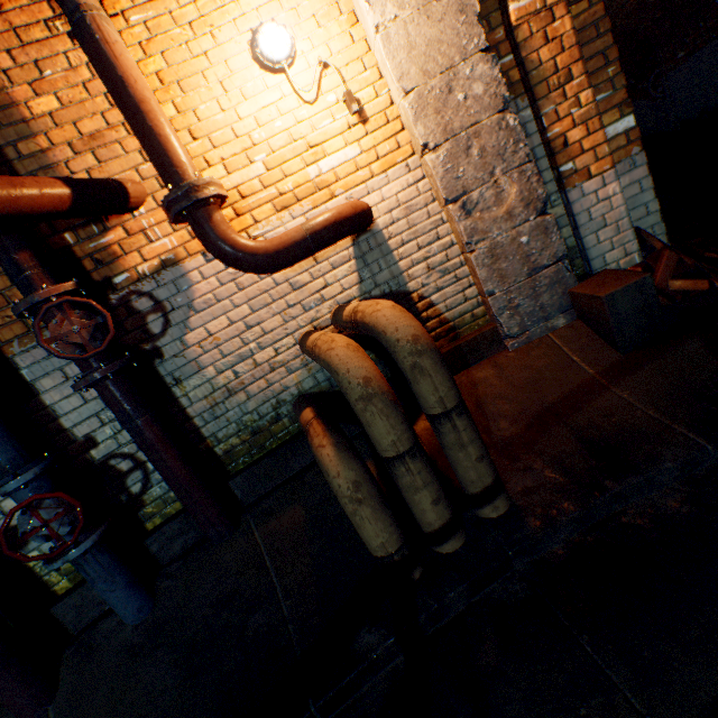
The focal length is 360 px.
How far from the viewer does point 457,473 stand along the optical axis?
6.47 ft

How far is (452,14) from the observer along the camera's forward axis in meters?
2.32

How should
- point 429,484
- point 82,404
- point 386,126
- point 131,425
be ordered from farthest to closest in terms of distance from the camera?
point 386,126 > point 82,404 > point 131,425 > point 429,484

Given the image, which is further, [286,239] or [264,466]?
[264,466]

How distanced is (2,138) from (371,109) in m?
2.34

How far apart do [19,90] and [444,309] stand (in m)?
3.13

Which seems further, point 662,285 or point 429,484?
point 662,285

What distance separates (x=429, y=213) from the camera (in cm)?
281

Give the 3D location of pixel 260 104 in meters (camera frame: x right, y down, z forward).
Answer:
(-0.69, -1.78, 2.51)

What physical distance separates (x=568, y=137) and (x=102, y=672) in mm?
4554

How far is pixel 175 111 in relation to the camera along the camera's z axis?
2.41 meters

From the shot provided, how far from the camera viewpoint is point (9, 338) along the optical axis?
2.22m

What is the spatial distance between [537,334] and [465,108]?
1.74 m

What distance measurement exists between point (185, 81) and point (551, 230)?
2.76m

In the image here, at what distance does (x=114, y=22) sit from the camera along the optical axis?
7.44 feet

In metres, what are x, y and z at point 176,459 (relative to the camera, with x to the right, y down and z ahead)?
(-1.18, 0.65, 2.33)

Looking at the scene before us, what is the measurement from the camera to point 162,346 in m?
2.55

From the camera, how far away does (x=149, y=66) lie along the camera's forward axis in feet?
7.69

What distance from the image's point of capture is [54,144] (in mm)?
2250

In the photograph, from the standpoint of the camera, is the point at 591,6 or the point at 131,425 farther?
the point at 591,6

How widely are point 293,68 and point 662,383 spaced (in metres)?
3.20

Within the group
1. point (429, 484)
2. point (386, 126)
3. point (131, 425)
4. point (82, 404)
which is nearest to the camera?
point (429, 484)

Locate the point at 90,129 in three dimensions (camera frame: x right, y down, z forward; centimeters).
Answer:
(-172, -147, 230)
